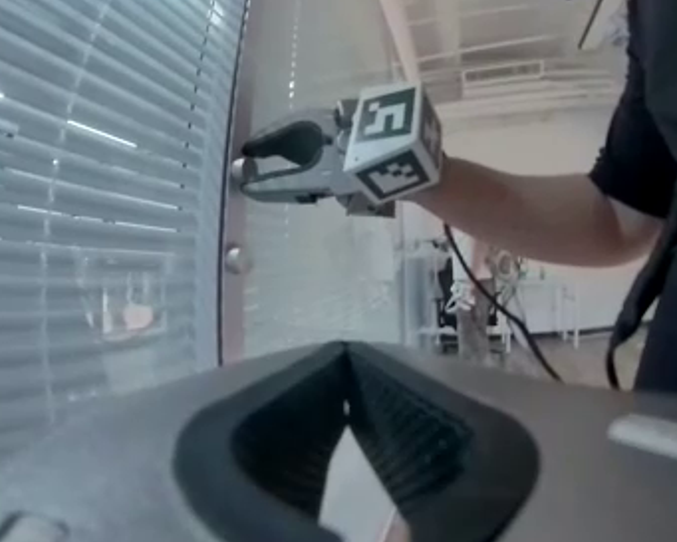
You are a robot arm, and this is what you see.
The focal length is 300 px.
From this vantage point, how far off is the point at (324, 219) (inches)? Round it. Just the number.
23
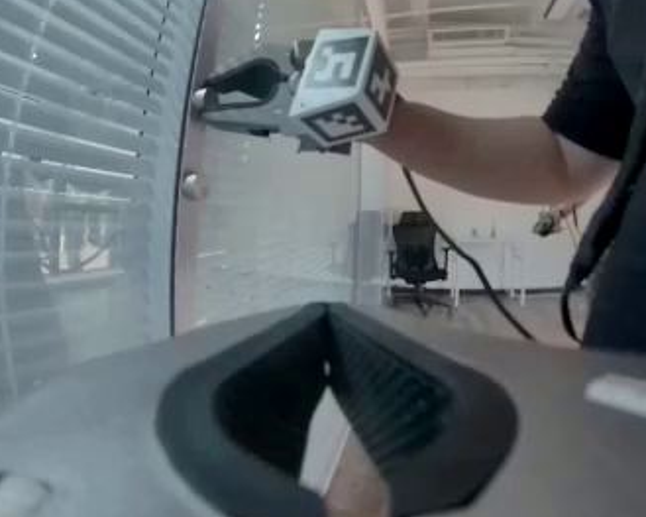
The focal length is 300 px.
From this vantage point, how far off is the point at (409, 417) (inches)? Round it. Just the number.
3
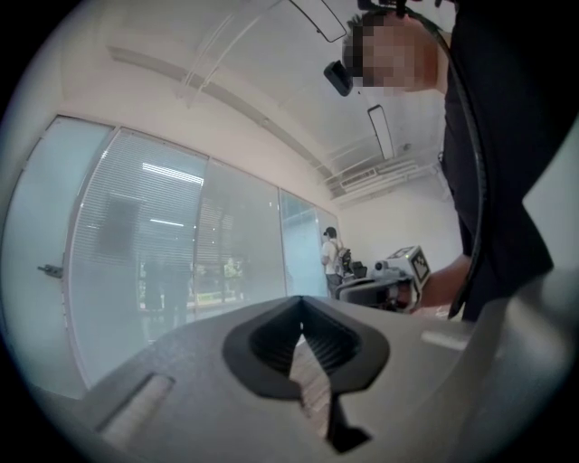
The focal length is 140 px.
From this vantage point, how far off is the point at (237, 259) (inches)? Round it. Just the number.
51
